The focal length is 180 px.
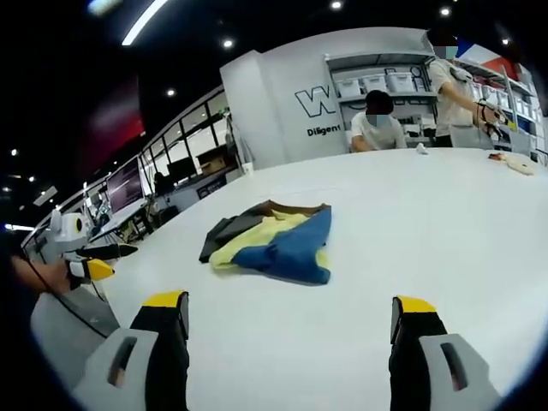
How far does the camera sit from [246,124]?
103.27 inches

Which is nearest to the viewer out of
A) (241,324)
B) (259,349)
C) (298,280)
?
(259,349)

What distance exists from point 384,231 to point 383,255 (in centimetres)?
6.4

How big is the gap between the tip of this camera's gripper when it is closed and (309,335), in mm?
75

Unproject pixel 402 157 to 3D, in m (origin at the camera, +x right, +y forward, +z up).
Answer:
(0.554, 0.683, 0.261)

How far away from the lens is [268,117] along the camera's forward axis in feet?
8.200

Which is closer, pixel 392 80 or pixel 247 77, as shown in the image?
pixel 392 80

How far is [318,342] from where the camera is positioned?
14.4cm

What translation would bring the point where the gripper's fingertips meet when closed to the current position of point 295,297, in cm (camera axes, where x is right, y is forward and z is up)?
(0.4, 8.1, -4.9)

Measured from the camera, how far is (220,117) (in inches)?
136.08

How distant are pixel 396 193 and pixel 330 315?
358 mm

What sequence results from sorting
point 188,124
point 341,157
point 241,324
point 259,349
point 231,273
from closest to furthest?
point 259,349
point 241,324
point 231,273
point 341,157
point 188,124

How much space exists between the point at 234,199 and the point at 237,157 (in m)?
2.219

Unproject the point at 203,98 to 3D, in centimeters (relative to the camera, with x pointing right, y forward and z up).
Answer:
(-189.4, 332.4, 271.1)

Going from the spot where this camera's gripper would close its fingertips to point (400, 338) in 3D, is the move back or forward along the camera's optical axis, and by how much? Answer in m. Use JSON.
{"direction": "back", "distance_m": 0.068}

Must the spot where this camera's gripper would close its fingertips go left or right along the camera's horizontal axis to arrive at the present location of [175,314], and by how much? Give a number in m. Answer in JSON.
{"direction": "left", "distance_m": 0.068}

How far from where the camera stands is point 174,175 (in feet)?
8.484

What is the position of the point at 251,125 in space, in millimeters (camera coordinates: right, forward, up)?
(-518, 2614, 1413)

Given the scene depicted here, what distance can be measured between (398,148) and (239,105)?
2451 mm

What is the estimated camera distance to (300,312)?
0.186 m

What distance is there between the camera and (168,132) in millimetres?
4002

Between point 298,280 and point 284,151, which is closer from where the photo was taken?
point 298,280

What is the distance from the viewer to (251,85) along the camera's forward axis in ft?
7.573

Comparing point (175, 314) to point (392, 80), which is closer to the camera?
point (175, 314)

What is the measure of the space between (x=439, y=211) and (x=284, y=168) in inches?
36.07

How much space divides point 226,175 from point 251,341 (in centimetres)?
271.4

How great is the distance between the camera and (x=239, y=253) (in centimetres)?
27.8
